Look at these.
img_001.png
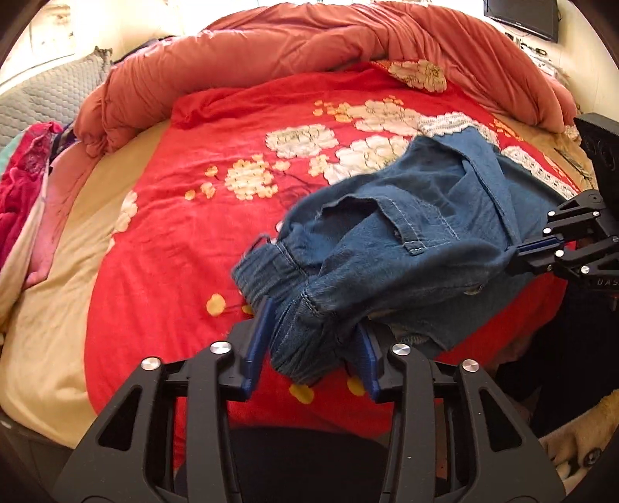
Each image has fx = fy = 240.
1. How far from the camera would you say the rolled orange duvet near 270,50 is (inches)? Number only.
17
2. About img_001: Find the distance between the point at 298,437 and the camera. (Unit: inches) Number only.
5
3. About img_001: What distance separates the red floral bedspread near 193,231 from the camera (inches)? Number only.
9
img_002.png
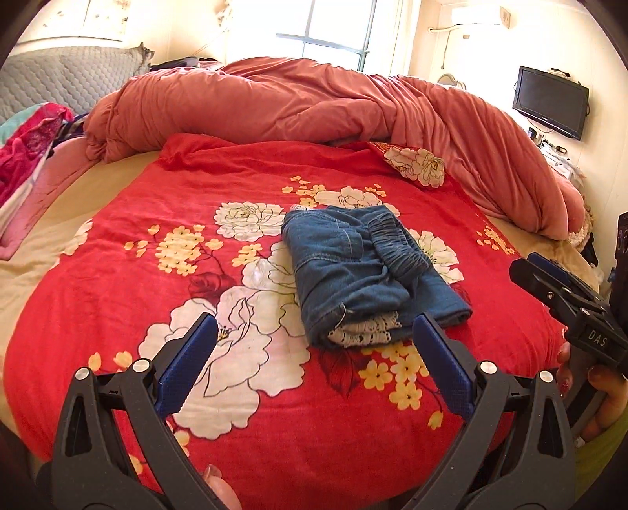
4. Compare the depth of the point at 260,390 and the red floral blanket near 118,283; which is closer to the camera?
point at 260,390
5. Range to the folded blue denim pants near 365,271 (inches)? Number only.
8
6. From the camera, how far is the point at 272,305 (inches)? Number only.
9
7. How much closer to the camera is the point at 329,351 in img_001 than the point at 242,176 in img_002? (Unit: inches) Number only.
14
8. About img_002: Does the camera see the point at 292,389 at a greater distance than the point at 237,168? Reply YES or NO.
NO.
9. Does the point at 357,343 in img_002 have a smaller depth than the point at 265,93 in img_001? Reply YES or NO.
YES.
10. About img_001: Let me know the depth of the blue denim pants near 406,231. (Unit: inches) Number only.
5
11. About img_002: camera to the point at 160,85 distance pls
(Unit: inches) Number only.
18
